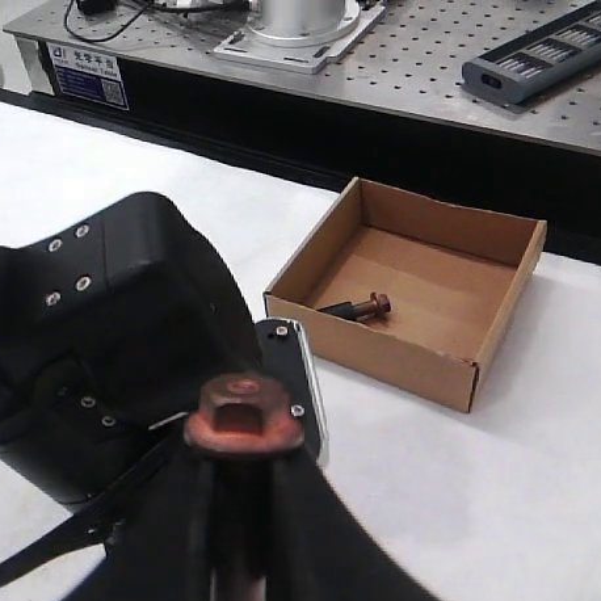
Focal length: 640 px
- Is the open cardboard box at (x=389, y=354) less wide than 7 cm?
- No
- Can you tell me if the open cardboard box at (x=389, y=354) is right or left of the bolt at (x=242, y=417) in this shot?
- Right
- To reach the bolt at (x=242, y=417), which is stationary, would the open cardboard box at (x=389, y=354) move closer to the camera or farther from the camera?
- Closer
